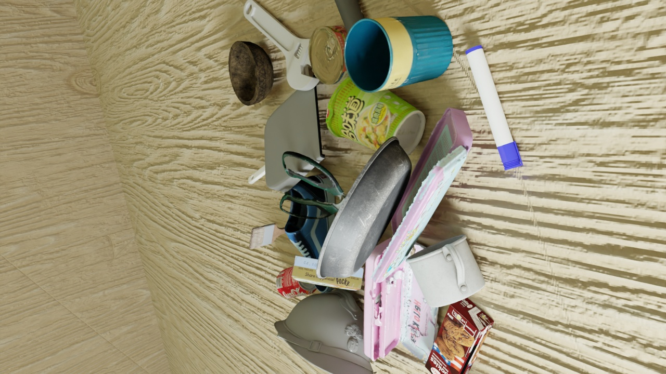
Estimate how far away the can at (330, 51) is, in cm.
72.3
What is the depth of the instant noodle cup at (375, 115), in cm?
65.0
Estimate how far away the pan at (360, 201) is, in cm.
64.4
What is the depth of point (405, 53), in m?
0.541
